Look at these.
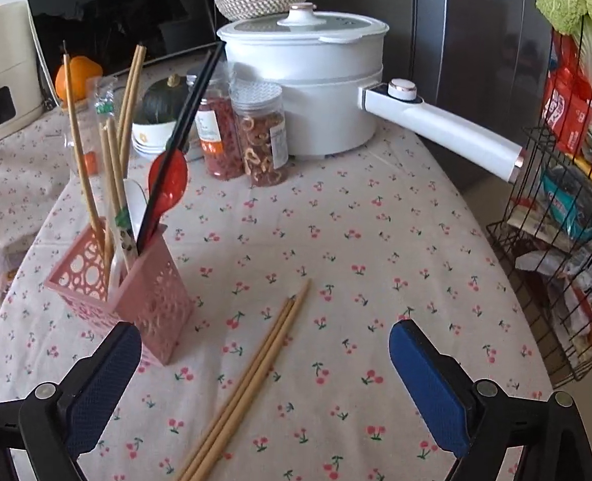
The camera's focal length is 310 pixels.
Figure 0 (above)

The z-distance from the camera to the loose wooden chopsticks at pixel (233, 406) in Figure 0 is 208 mm.
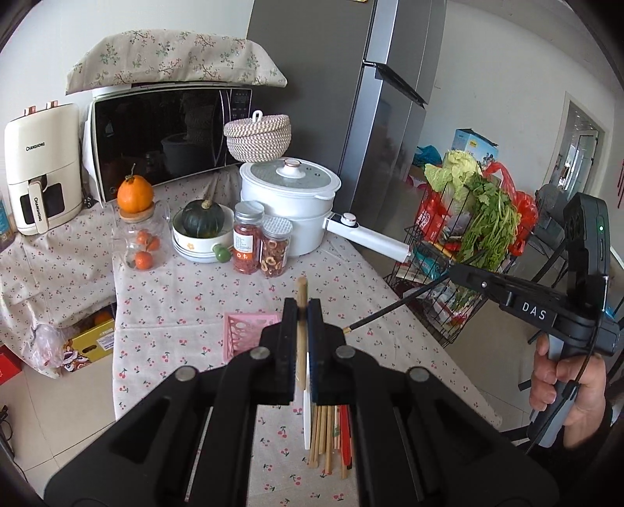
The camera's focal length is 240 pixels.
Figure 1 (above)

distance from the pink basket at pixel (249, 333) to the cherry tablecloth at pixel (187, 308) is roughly 158 mm
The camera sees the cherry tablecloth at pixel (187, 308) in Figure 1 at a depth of 399 mm.
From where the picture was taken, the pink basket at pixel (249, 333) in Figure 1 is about 322 mm away.
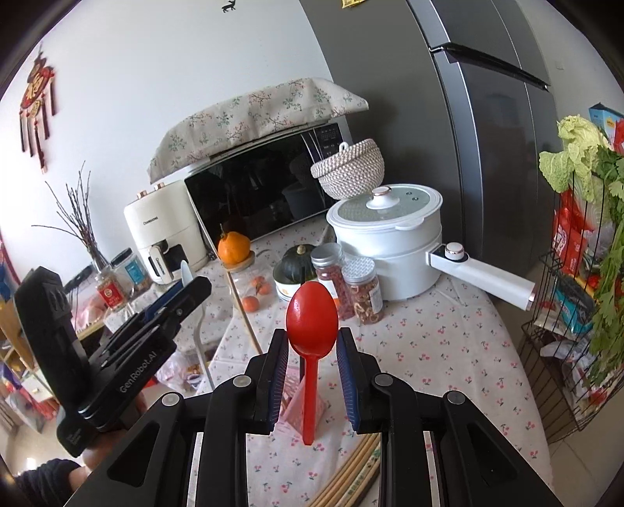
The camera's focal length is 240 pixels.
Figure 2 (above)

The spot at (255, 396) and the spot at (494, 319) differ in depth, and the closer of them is the spot at (255, 396).
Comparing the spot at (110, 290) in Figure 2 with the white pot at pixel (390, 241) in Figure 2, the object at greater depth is the spot at (110, 290) in Figure 2.
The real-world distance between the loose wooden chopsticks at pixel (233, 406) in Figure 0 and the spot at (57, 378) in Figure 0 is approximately 176 mm.
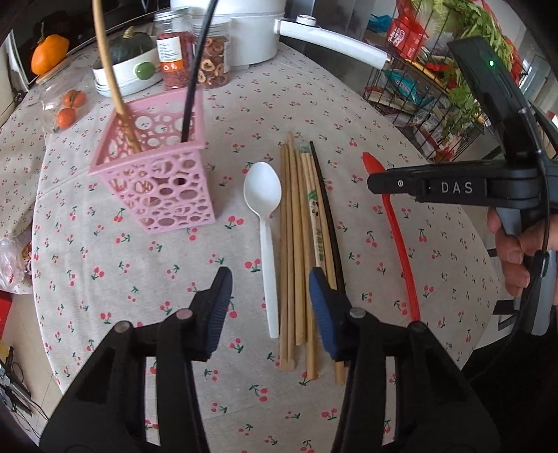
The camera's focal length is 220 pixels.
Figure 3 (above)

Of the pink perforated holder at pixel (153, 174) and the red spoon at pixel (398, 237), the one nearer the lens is the pink perforated holder.
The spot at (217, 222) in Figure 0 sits 347 mm from the camera.
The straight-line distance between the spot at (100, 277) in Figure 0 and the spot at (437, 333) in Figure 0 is 290 mm.
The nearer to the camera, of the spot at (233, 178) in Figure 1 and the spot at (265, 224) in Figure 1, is the spot at (265, 224) in Figure 1.
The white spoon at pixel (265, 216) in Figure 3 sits 195 mm from the camera.
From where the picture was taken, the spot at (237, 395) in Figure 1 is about 57 mm away.
